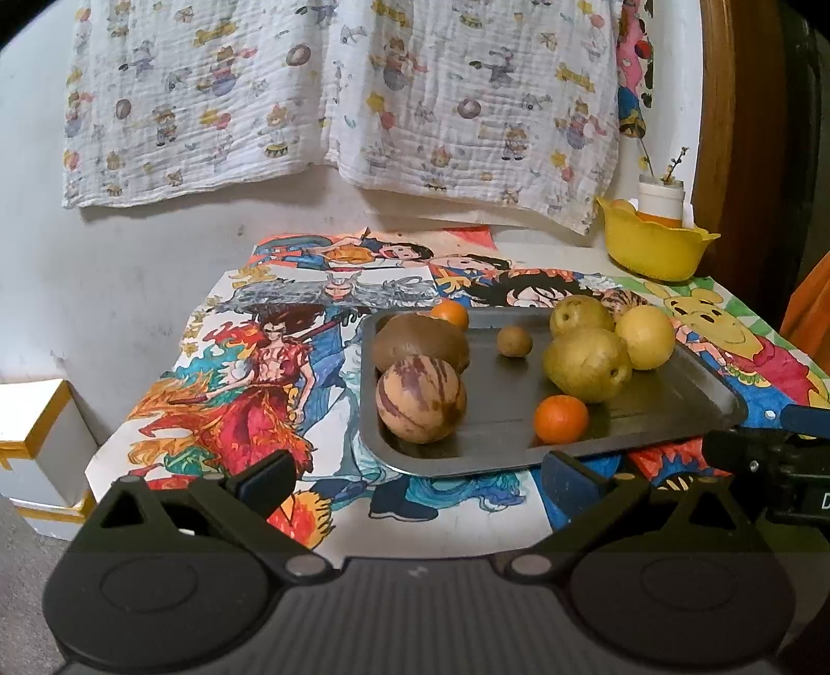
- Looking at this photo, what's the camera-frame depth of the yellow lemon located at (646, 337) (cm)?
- 27.7 cm
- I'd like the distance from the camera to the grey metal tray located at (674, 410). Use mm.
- 255 mm
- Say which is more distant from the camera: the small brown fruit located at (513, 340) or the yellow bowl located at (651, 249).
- The yellow bowl
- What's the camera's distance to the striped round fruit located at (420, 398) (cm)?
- 19.7 cm
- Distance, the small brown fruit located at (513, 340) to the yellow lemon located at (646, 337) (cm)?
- 11.5 cm
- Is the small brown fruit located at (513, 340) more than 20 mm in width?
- Yes
